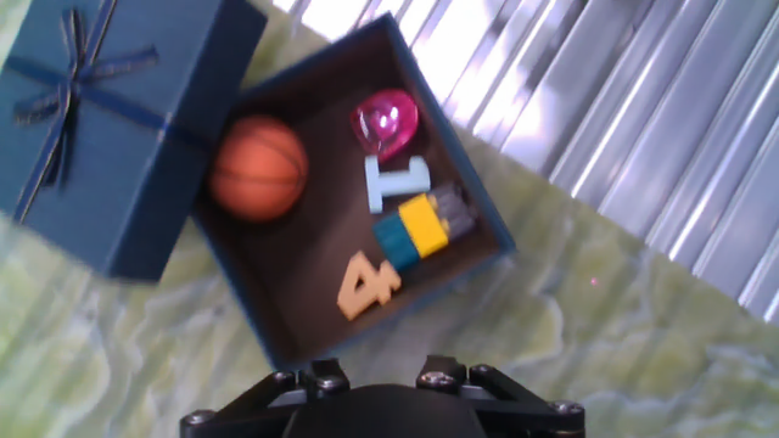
Compare the true physical dimensions of the orange basketball at x=261, y=166 and the yellow block at x=429, y=236. Which is smaller? yellow block
Which way must the orange basketball at x=261, y=166 move to reach the yellow block at x=429, y=236, left or right? right
Looking at the picture, would you say the box at x=285, y=256 is left or right of the yellow block at x=429, y=236? left
As seen in the frame, should the orange basketball at x=261, y=166 be carried up or down to reach the yellow block at x=429, y=236? down
From the orange basketball at x=261, y=166, is the box at x=285, y=256 down or up in the frame? down
